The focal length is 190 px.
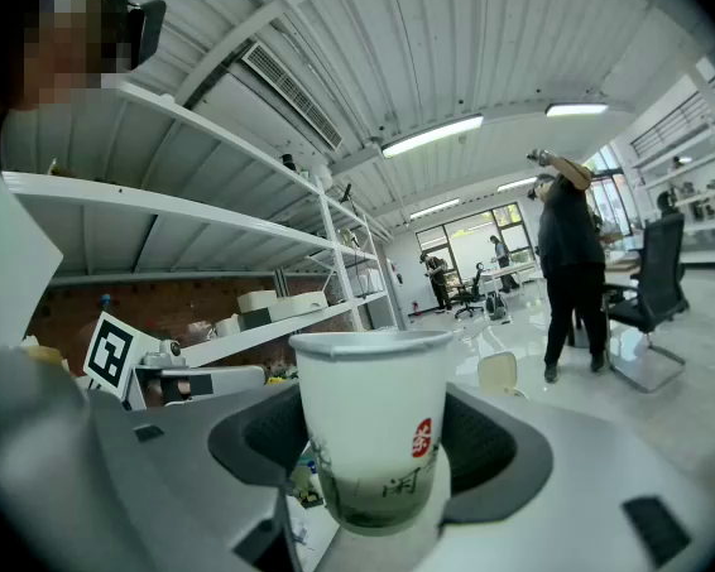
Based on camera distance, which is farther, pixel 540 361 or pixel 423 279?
pixel 423 279

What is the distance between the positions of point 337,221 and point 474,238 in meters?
4.59

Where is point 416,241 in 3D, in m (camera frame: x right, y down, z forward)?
(1.708, -1.312, 5.369)

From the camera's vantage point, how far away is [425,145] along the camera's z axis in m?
2.32

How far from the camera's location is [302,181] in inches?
43.78

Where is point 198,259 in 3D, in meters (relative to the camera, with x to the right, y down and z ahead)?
(-0.774, -0.135, 0.795)

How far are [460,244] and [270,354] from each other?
212.37 inches

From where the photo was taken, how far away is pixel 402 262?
555.7cm

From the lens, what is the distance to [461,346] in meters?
2.21

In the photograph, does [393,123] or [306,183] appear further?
[393,123]

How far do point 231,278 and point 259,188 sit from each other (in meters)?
0.59

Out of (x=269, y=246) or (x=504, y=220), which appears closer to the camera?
(x=269, y=246)

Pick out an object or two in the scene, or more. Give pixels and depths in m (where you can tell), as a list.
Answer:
- person (572, 269)
- trash bin (500, 373): 0.670 m
- white paper cup (370, 427)

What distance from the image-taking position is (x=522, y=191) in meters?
4.00

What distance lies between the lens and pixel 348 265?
7.381 feet

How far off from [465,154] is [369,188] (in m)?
1.77

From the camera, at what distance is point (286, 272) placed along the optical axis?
163.3 centimetres

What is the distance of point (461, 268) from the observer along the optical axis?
16.309ft
